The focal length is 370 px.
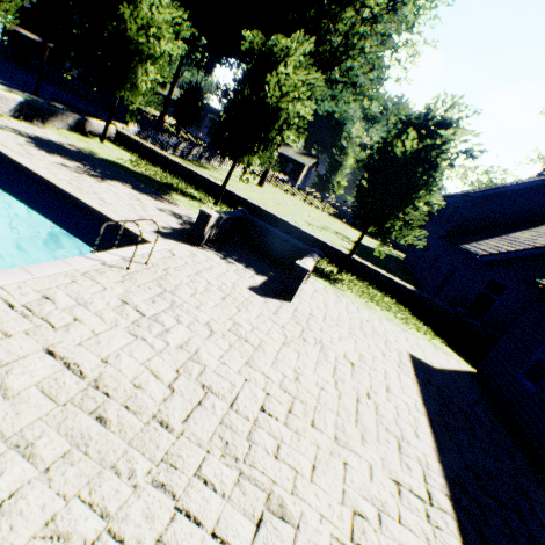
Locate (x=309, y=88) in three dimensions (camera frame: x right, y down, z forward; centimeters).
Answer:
(150, -801, 1644)

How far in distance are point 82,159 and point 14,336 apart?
1131 centimetres

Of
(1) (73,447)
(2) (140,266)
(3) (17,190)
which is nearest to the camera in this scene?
(1) (73,447)

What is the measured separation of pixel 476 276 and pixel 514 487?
44.7 feet

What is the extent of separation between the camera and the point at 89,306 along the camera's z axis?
551 cm

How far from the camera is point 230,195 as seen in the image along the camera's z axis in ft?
62.7

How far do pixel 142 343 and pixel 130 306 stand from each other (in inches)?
39.2

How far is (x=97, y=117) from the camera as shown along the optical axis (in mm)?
26346

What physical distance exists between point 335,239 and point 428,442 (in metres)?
21.8

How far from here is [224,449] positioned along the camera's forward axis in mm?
4387

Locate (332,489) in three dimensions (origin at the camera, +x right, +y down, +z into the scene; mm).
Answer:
(717, 2716, 4733)

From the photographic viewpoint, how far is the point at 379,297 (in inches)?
648

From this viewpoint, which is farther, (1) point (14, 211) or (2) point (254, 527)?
(1) point (14, 211)

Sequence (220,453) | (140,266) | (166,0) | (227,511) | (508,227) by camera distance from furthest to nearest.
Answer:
(508,227)
(166,0)
(140,266)
(220,453)
(227,511)

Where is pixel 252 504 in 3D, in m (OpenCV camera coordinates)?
(-0.23, 2.45, 3.90)

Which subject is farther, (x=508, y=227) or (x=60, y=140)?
(x=508, y=227)

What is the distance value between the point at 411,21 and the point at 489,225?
685 inches

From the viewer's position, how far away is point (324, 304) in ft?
38.5

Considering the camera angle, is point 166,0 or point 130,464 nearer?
point 130,464

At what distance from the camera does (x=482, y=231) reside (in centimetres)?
2668

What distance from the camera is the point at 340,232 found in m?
34.5

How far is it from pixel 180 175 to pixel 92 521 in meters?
18.5

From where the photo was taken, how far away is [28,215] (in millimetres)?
9961
